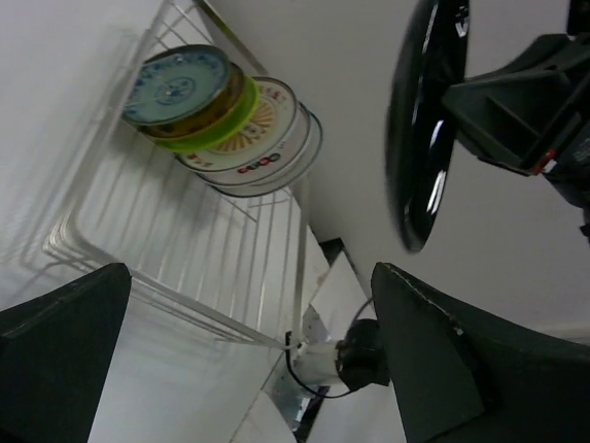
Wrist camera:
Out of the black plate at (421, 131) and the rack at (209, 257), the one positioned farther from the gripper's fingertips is the rack.
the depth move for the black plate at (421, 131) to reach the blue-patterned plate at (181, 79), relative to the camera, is farther
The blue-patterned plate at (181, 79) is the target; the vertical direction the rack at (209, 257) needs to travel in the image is up.
